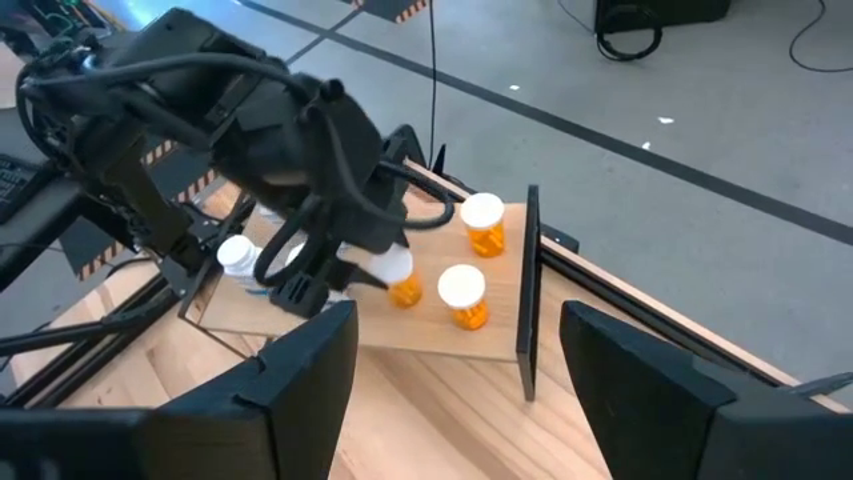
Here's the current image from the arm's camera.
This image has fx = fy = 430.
(1) If the image's left-right axis were kept as is, which side of the white bottle at <237, 254> would the white cap at <463, 280> be on: right or left?
Solution: right
(2) If someone behind the camera can't find the white cap at <463, 280>, should I say check to the left or right of the white bottle at <237, 254>?
Solution: right
